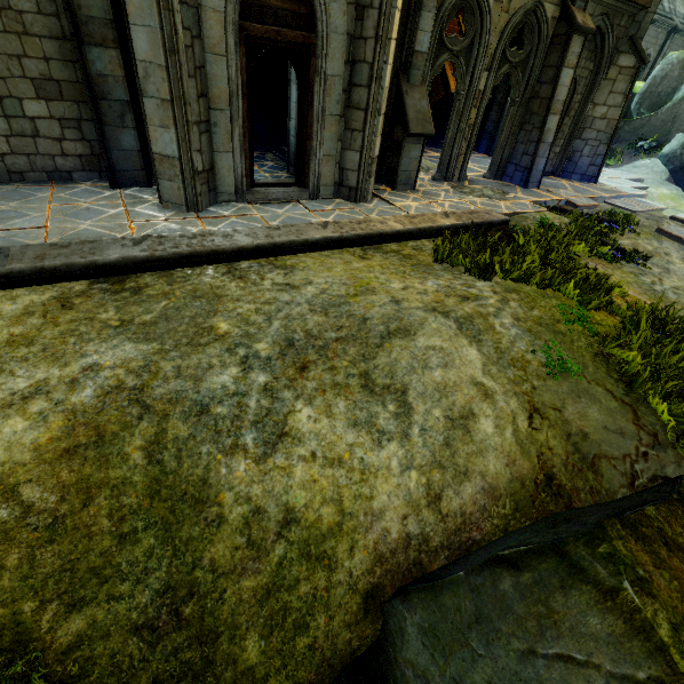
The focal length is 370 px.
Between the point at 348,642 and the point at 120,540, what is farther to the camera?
the point at 348,642

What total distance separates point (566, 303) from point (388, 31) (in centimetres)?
585

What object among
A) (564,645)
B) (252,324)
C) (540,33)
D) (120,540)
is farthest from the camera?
(540,33)

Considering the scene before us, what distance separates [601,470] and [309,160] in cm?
731

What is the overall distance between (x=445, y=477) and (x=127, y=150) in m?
8.04

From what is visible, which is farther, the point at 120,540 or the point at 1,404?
the point at 1,404

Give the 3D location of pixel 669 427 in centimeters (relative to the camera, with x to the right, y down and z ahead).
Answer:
(326, 85, 360)

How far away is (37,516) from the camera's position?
111 inches

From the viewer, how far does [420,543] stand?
3.25m

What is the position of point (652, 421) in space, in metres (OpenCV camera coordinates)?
(3.25, 0.83, 3.79)

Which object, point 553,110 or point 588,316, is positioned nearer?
point 588,316

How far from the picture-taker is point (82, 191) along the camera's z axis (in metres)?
7.00

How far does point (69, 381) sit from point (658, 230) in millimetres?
13525

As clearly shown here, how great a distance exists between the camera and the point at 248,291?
491 centimetres

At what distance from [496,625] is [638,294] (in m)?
7.14

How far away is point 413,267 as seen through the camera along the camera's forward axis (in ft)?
19.3

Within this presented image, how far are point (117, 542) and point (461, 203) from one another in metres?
9.45

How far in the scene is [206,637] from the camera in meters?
2.90

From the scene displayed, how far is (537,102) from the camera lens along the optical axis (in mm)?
10505

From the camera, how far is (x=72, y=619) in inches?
103

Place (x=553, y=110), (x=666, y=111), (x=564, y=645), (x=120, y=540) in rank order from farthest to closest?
1. (x=666, y=111)
2. (x=553, y=110)
3. (x=120, y=540)
4. (x=564, y=645)

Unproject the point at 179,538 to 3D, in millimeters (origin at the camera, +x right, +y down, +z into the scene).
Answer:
(-1338, 1612, 3026)

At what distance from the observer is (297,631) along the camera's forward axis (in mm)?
3081
